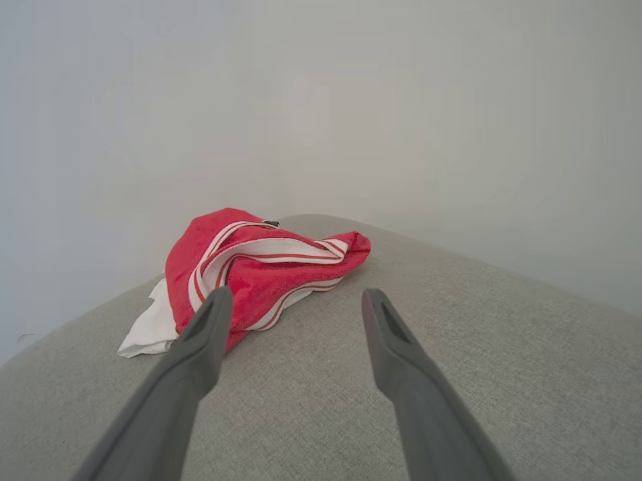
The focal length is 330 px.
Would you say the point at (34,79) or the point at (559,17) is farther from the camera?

the point at (34,79)

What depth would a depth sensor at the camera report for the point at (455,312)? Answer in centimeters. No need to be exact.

28 cm

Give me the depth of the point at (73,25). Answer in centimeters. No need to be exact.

57 cm

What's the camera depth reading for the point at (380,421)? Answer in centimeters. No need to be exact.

21 cm

